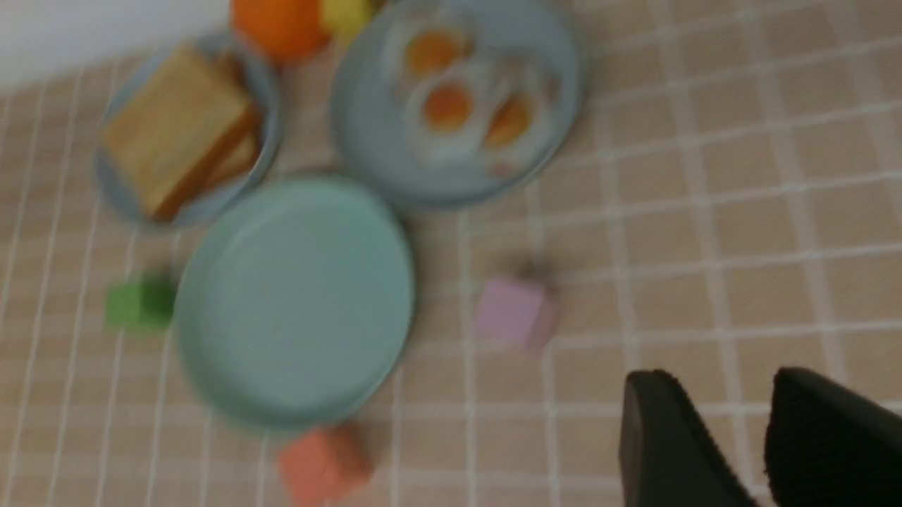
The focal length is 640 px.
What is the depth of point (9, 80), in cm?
66.4
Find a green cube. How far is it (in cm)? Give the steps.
Pixel: (142, 298)
Edges: (140, 279), (140, 329)
Size in pixels = 329 − 279 = 50 px
Actual size ≈ 3.7 cm
Depth = focal length × actual size / size in pixels = 640 × 3.7 / 50 = 47.4 cm
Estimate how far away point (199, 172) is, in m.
0.48
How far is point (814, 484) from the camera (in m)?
0.10
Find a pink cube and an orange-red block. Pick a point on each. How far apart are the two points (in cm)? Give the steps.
Pink cube: pixel (518, 307), depth ≈ 34.9 cm
Orange-red block: pixel (324, 463), depth ≈ 36.5 cm
Offset across the image ≈ 14.2 cm
Depth offset = 36.5 − 34.9 = 1.6 cm
Straight-line distance = √(offset across the image² + depth offset²) = √(14.2² + 1.6²) = 14.3 cm
